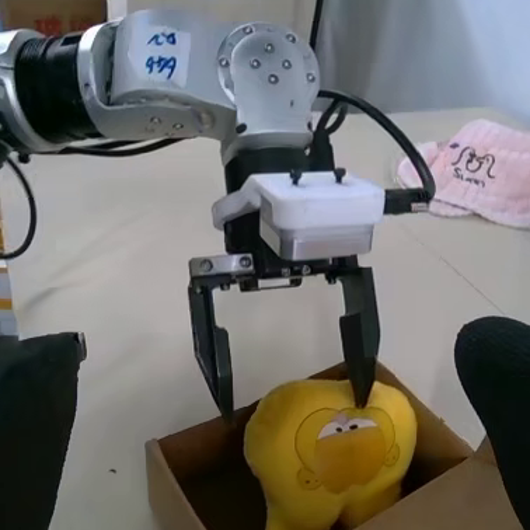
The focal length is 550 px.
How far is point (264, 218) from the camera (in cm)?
23.7
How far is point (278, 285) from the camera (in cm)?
29.1
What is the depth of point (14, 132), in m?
0.310
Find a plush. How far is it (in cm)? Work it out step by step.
Position in the image: (331, 460)
Opposite edges: (259, 480), (414, 445)
Span in the image = √((414 - 259)² + (480 - 445)²) = 159 px
Real span ≈ 8.3 cm
Distance from the camera = focal length × real span / span in the image = 550 × 8.3 / 159 = 28.7 cm
